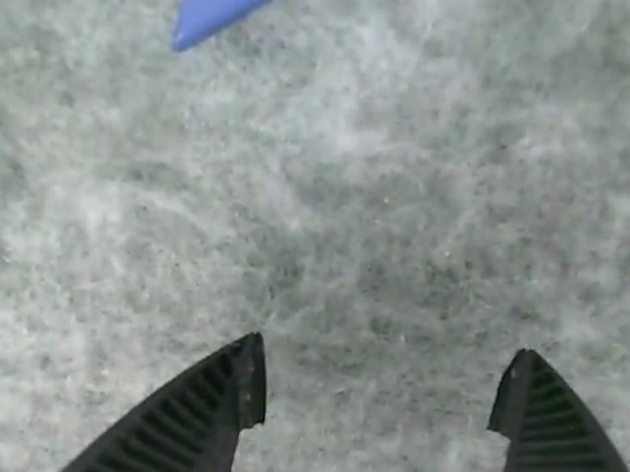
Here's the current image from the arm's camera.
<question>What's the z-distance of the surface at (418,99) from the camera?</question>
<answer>12.1 cm</answer>
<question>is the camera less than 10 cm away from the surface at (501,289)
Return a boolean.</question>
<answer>false</answer>
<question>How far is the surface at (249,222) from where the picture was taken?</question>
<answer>12.2 cm</answer>
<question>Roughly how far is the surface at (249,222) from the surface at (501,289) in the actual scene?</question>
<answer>5.7 cm</answer>
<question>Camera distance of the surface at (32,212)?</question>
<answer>11.9 cm</answer>
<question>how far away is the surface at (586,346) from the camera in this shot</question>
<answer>13.0 cm</answer>
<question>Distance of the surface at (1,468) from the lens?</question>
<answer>12.7 cm</answer>
